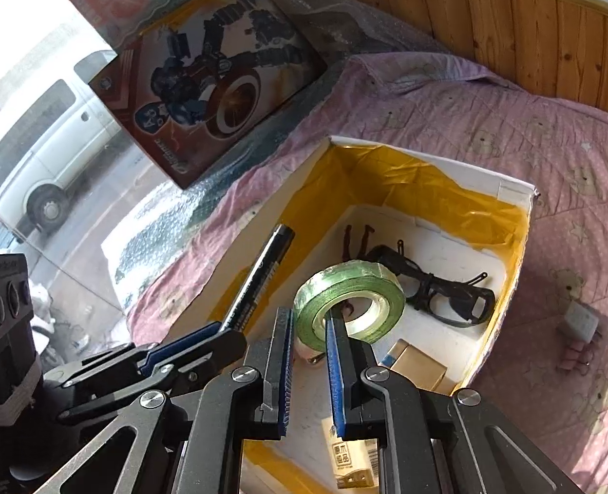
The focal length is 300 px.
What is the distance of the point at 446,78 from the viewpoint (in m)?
0.501

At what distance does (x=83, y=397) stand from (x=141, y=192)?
3.329 meters

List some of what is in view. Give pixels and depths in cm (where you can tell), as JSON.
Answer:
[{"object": "marker", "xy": [261, 276], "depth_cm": 17.4}, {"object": "quilt", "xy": [602, 232]}, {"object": "green tape roll", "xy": [351, 300]}]

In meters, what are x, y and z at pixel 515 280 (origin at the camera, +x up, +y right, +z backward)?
(-0.023, 0.137, -0.160)

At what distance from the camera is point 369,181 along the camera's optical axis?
33.9 cm

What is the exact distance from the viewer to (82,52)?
99.70 inches

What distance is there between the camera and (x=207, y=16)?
18.62 inches

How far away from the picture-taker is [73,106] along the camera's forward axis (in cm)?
300.4

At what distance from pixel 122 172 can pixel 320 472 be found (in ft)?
13.475

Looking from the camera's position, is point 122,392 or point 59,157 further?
point 59,157

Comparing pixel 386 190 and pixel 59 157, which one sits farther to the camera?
pixel 59 157

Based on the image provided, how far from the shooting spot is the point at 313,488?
19.9cm

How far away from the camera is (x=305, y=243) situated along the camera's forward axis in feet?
1.166

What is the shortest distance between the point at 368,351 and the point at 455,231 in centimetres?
26.7

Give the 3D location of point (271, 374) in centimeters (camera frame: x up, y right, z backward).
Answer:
(-3.7, -0.9, -8.1)

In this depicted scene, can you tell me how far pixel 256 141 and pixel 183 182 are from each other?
0.584ft

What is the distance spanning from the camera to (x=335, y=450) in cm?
21.9

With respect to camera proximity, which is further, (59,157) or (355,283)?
(59,157)
